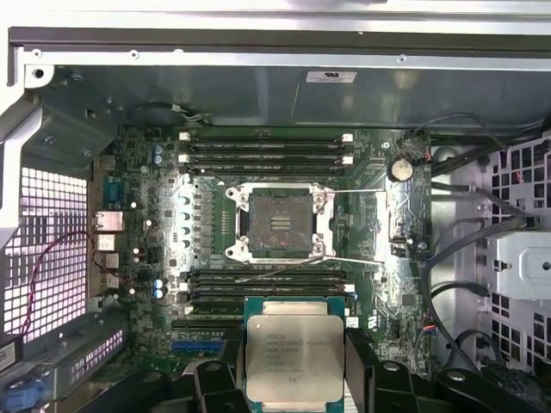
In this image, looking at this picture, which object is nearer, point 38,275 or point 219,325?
point 38,275

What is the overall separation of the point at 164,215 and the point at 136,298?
0.08 metres

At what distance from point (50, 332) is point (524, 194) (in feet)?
1.28

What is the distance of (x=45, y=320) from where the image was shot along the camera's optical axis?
231 mm

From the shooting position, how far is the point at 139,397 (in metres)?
0.09

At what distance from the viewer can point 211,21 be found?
178mm

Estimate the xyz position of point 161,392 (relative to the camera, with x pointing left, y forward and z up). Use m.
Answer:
(0.032, 0.095, -0.051)

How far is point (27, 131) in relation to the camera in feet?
0.61

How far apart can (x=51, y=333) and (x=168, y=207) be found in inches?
5.38

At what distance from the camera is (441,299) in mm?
337

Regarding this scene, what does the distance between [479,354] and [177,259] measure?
31.4cm

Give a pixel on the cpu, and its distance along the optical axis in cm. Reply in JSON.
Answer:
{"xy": [294, 359], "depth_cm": 14.5}

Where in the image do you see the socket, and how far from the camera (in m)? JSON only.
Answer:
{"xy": [281, 223], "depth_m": 0.320}

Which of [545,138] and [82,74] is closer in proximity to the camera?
[82,74]

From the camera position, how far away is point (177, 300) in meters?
0.32

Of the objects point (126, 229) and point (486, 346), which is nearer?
point (126, 229)

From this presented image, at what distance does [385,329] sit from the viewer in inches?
12.71

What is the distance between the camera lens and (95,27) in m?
0.17

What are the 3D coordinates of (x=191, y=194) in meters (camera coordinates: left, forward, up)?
(0.080, 0.324, 0.015)
